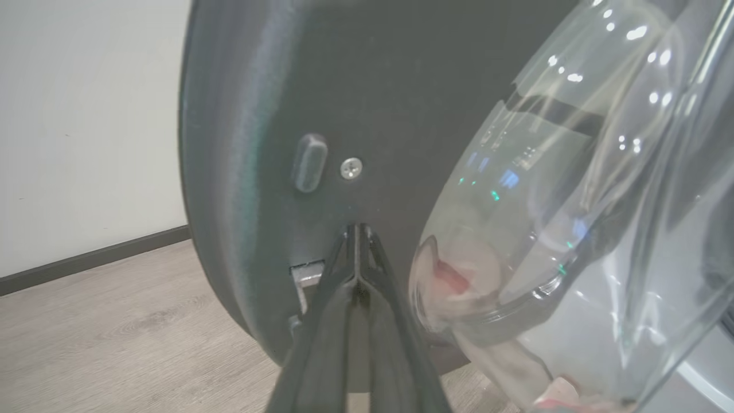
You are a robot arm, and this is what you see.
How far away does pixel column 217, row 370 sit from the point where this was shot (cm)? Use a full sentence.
The camera sees pixel column 217, row 370 at a depth of 51.7 cm.
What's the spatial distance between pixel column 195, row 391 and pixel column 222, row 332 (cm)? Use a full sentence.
Between pixel column 195, row 391 and pixel column 222, row 332, the distance is 11.3 cm.
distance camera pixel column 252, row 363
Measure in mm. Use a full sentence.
From where the picture was taken, pixel column 252, row 363 is about 534 mm away.
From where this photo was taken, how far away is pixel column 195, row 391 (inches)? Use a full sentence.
The camera is separated from pixel column 195, row 391 by 18.9 in.
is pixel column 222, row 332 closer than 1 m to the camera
Yes.
